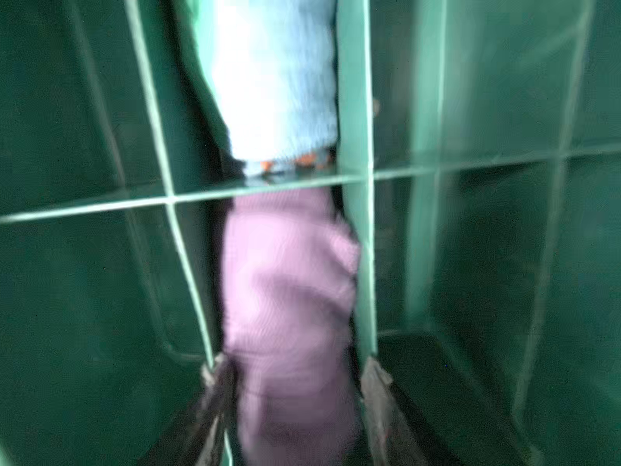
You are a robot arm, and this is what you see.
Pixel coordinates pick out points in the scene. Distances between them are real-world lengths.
### dist the point at (270, 416) to the point at (302, 82)?
Around 11.2 centimeters.

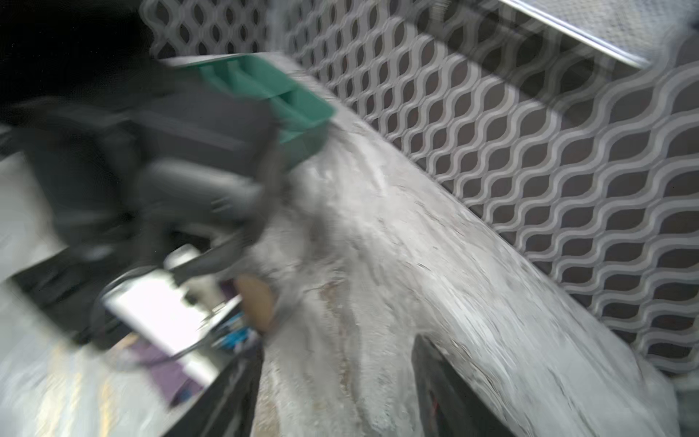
### dist the point at (451, 52) to the point at (338, 301)?
Around 50.0 centimeters.

